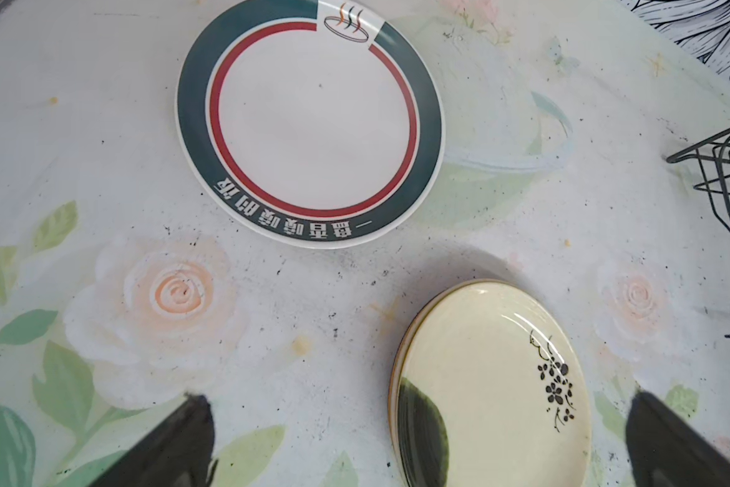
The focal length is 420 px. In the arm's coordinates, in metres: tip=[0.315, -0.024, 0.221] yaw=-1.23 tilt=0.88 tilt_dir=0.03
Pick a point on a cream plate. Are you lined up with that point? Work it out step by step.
Cream plate: at (494, 415)
Where the gripper would land, going straight down: (307, 377)
Gap right in the image ≈ 0.129 m
Gap up in the image ≈ -0.025 m
Image right, in the arm's axes = (cos(yaw), sin(yaw)) = (cos(-1.23), sin(-1.23)) = (0.334, -0.942)
Image up, in the arm's axes = (-sin(yaw), cos(yaw)) = (0.942, 0.334)
Move = gap right * image right + gap up * image up = 0.129 * (0.334, -0.942) + (-0.025) * (0.942, 0.334) = (0.020, -0.130) m
Goal = tip + move = (0.315, -0.024) + (0.020, -0.130) = (0.335, -0.154) m
Length of the move = sqrt(0.020^2 + (-0.130)^2) = 0.132 m
Lined up (within 0.02 m)? 0.132 >= 0.02, so no
